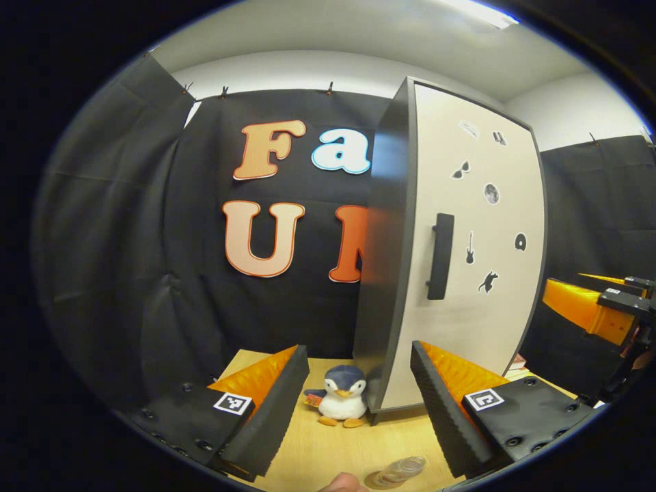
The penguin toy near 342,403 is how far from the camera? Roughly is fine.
41 centimetres
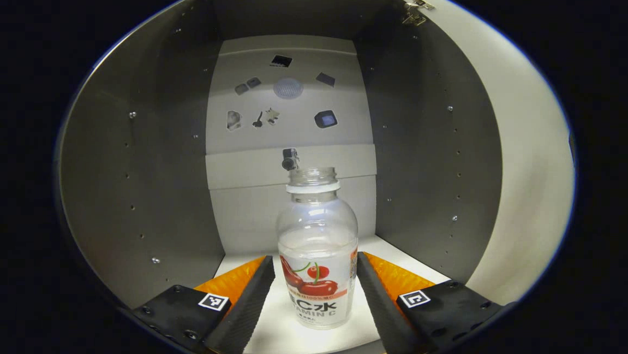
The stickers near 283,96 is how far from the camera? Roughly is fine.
33 centimetres
